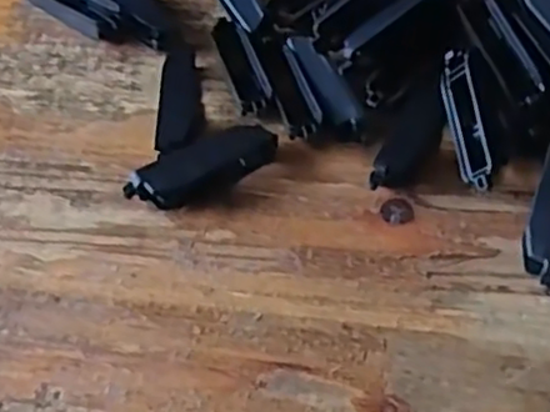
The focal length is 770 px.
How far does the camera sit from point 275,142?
38.1 centimetres

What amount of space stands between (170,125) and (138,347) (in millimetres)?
110

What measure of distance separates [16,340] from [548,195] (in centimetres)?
24.5

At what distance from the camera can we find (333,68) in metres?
0.391

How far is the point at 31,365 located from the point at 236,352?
8.7 cm

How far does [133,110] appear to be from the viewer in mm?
409

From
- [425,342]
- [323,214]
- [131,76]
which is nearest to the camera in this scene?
[425,342]

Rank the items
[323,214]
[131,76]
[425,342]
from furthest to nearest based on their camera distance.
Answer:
1. [131,76]
2. [323,214]
3. [425,342]

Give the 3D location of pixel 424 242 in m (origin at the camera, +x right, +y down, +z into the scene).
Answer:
(0.069, 0.017, 0.354)

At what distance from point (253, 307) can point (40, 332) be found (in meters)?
0.094

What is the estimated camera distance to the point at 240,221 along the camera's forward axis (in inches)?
14.38

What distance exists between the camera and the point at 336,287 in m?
0.344

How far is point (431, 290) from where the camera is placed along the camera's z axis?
1.118 ft

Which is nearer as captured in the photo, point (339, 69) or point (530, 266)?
point (530, 266)

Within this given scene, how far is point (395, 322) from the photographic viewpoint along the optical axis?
334 millimetres

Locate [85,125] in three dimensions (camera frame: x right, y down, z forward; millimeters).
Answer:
(-99, -42, 405)

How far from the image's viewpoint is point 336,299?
0.341m

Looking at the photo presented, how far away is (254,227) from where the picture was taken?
1.192ft

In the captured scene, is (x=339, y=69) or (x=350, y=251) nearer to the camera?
(x=350, y=251)

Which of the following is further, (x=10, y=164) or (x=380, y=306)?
(x=10, y=164)

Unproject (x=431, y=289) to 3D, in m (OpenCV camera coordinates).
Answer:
(0.070, 0.037, 0.341)

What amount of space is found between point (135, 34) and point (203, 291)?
0.159 m

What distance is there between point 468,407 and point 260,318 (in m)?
0.095
